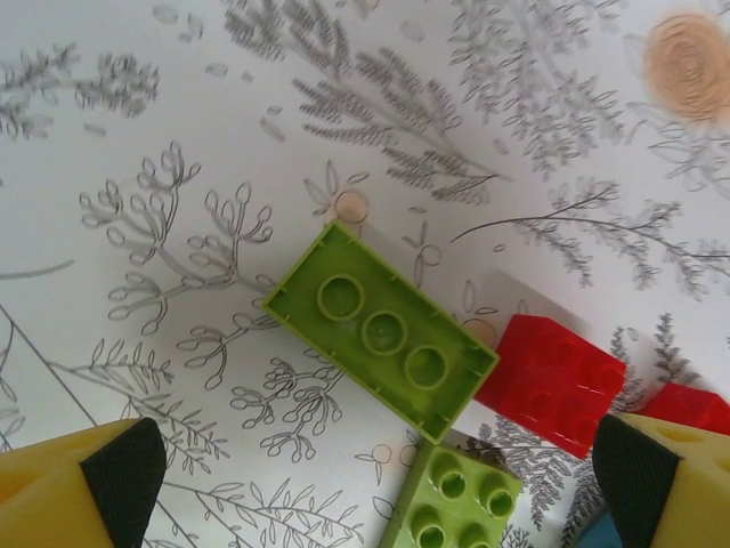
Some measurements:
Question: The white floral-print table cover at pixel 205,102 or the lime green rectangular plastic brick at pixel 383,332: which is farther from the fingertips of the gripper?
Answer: the white floral-print table cover

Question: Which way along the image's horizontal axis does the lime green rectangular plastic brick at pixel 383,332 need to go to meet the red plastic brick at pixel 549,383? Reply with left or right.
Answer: right

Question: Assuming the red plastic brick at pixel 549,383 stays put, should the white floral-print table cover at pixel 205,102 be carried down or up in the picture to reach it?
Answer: down

